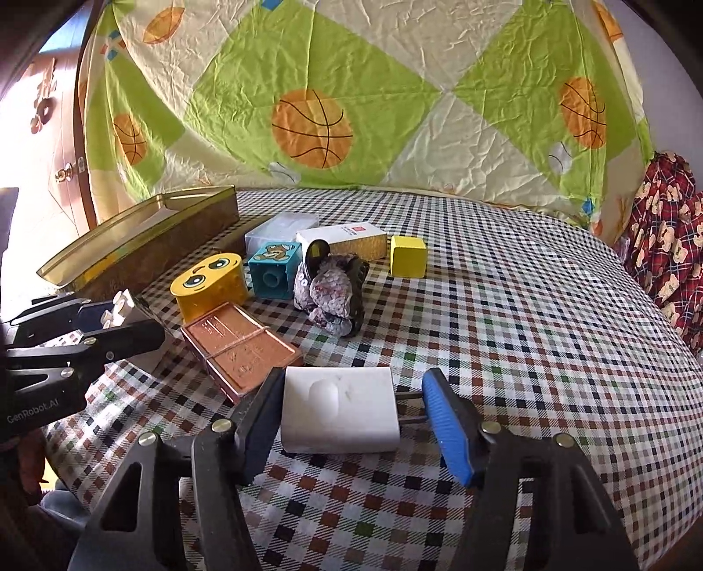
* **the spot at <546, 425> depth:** 106mm
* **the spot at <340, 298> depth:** 154mm
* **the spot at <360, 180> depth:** 466mm
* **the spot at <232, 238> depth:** 240mm
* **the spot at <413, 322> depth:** 179mm
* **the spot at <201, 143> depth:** 448mm
